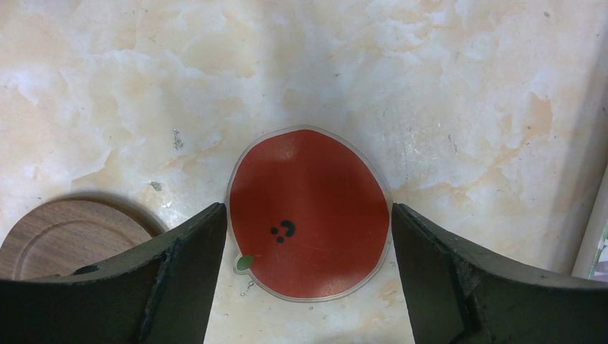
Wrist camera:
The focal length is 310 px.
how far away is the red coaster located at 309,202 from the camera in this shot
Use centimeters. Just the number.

15.1

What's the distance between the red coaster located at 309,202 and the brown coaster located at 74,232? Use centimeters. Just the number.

11.6

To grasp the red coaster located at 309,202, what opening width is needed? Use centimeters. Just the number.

7.8

